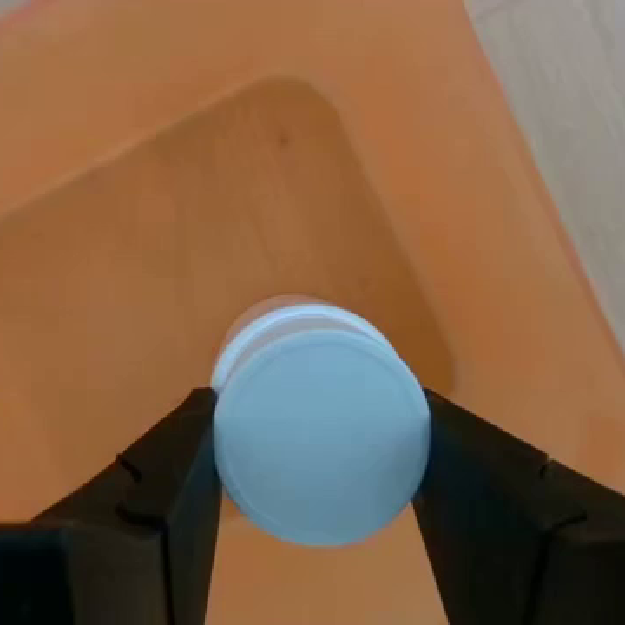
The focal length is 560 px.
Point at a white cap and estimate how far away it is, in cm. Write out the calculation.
Location: (320, 410)
Edges: (216, 424), (427, 424)
Size in the image = 427 - 216 = 211 px
Real size ≈ 3.4 cm
Distance = focal length * real size / size in the image = 560 * 3.4 / 211 = 9.0 cm
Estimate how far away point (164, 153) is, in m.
0.157
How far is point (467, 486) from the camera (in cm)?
7.5
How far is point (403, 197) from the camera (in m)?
0.159
